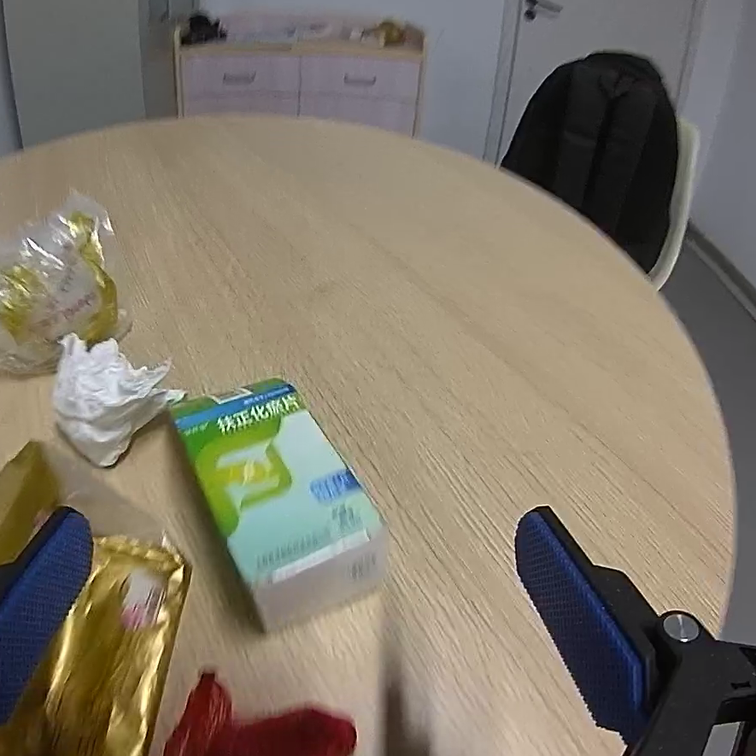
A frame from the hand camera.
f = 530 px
1. How wide is the green medicine box from the gripper's point of view?
approx. 0.049 m
2. Estimate the distance from the camera to the gold foil bag.
approx. 0.145 m
3. Quick question, how long is the green medicine box?
approx. 0.088 m
4. How far away from the viewer does the green medicine box sit?
approx. 0.167 m
